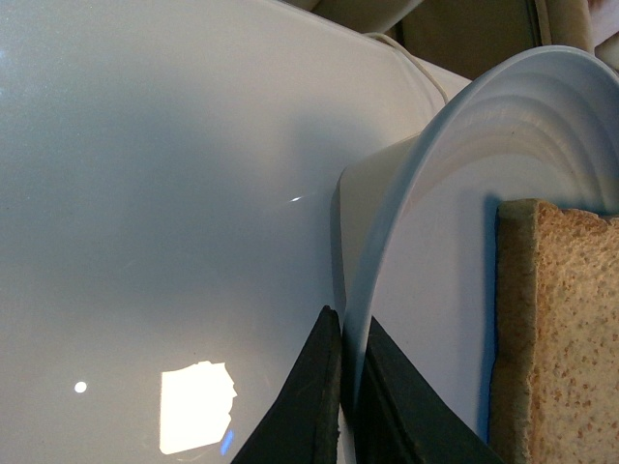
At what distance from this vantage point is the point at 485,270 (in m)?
0.141

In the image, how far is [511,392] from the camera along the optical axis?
13.3 centimetres

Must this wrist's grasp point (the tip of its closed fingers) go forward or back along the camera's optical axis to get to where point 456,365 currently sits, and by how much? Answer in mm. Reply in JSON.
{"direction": "forward", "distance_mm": 29}

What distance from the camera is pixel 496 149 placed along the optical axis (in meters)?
0.145

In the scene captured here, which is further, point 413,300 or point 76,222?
point 76,222

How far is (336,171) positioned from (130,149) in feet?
0.766

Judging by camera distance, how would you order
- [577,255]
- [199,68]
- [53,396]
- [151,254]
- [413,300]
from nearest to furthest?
1. [413,300]
2. [577,255]
3. [53,396]
4. [151,254]
5. [199,68]

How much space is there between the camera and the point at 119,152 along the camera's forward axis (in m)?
0.345

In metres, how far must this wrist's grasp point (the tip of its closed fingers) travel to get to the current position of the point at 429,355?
0.042

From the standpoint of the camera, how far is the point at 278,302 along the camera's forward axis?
40.3cm

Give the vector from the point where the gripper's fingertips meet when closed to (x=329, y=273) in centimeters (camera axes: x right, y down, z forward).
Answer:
(1.5, 2.0, 34.2)

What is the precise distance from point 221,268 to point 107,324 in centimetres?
11.0

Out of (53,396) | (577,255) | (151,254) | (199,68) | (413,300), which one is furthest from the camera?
(199,68)

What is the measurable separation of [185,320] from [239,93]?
24.8cm

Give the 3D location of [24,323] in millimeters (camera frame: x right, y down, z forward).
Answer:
(-212, 64, 285)

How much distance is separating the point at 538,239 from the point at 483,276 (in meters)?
0.027

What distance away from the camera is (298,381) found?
7.3 cm

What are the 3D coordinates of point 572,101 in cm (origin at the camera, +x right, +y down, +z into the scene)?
(10.2, -5.2, 14.8)

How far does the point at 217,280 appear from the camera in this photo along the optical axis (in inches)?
14.67

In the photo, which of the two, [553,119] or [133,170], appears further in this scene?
[133,170]

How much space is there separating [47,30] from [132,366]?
0.297 metres

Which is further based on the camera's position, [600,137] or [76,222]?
[76,222]

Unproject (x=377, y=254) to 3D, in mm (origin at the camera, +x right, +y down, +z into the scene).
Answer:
(15, 4, 86)

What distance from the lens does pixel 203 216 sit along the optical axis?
377 millimetres

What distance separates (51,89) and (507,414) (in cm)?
39.1

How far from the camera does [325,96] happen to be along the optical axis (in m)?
0.490

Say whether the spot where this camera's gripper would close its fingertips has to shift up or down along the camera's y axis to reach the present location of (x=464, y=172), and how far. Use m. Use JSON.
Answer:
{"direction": "up", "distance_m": 0.044}
